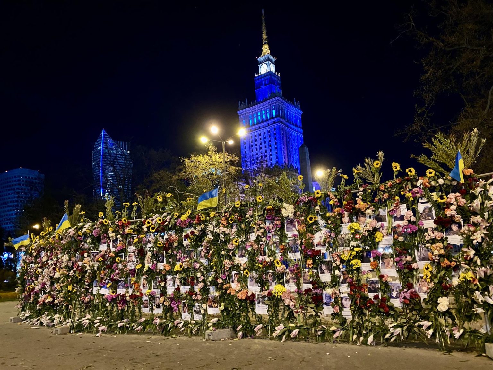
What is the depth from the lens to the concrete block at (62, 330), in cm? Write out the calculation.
Edges: (52, 330), (70, 329)
Actual span across the view ≈ 38.9 cm
Apparent span = √((70 - 52)² + (330 - 329)²) = 18 px
Focal length ≈ 360 px
Depth = focal length · actual span / apparent span = 360 · 38.9 / 18 = 778.0 cm
